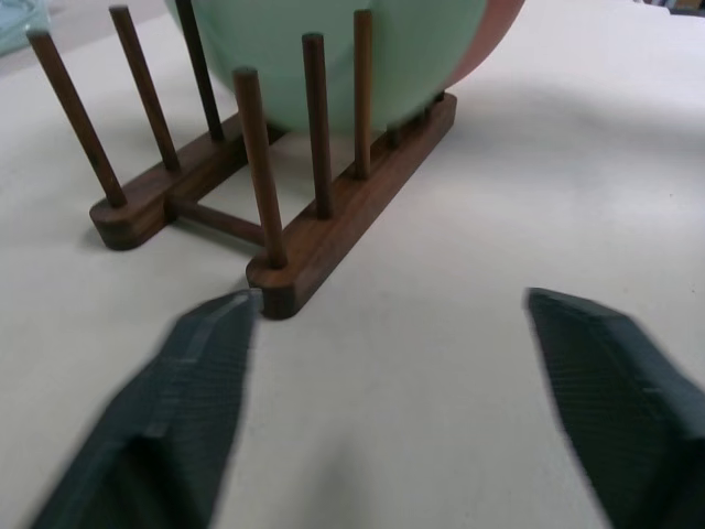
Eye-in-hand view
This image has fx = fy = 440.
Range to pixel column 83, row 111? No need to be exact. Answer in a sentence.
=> It's roughly 7 inches from the lens.
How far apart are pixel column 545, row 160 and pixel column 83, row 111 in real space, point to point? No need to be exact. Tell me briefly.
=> Somewhere around 9 inches.
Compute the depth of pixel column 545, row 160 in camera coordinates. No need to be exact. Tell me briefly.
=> 10 inches or so.
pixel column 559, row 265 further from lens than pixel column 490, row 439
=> yes
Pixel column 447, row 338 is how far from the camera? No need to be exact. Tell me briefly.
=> Roughly 7 inches from the viewpoint.
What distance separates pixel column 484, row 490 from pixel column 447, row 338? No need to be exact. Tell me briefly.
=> Looks like 2 inches.
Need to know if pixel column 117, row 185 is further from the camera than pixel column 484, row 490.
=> yes
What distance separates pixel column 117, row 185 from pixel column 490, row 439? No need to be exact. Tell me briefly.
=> Roughly 8 inches.
